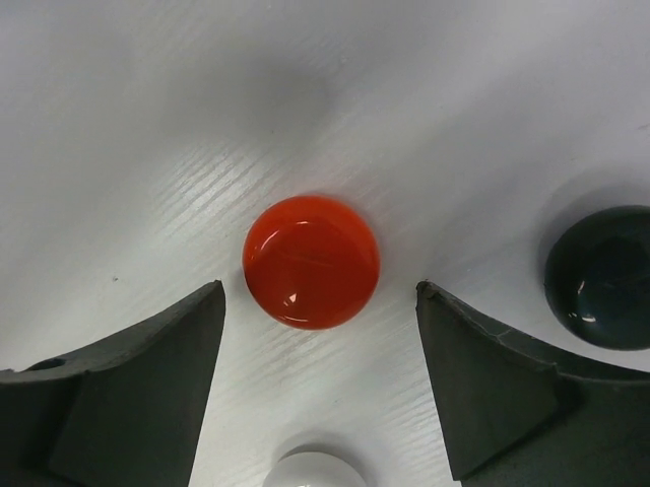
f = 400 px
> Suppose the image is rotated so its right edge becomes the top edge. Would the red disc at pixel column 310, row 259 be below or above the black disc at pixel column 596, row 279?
below
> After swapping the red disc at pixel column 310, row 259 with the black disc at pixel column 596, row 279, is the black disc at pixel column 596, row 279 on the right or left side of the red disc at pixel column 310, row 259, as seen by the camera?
left
